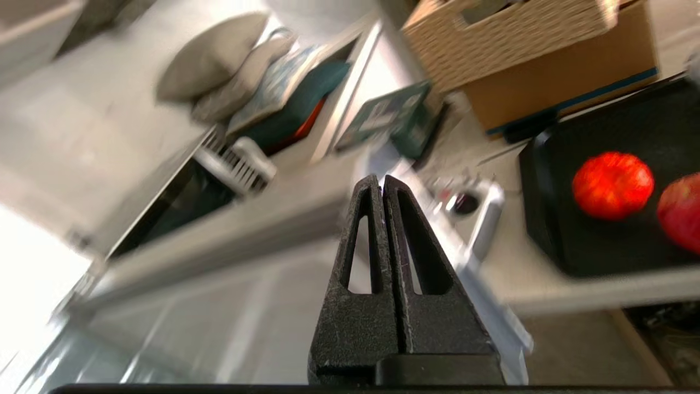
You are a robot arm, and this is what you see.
By my estimate, pixel x=657, y=197 is 45.7 cm from the camera.
From where the picture was taken, pixel x=113, y=353 is about 64.8 cm away.
The camera is separated from pixel x=81, y=306 by 58.3 cm.
In this image, the depth of pixel x=142, y=372 is roughly 67.6 cm.
The estimated depth of pixel x=103, y=299 from the camera is 54.8 cm.
Straight-line distance, pixel x=657, y=197 to pixel x=142, y=372: 90.0 cm.
